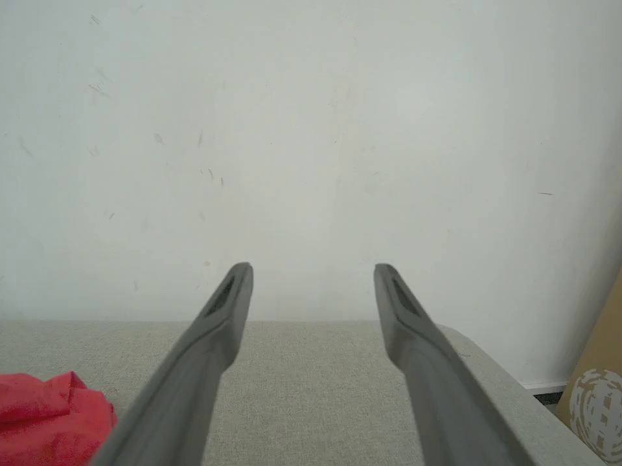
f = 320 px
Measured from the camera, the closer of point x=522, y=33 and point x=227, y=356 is point x=227, y=356.
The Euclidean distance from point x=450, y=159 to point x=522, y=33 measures 242 mm.
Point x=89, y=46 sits 453 mm from the camera.
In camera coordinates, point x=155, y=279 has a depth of 577 mm.
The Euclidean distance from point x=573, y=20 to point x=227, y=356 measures 781 mm.
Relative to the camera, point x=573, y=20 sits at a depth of 537 mm.
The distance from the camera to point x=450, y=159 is 585 mm.
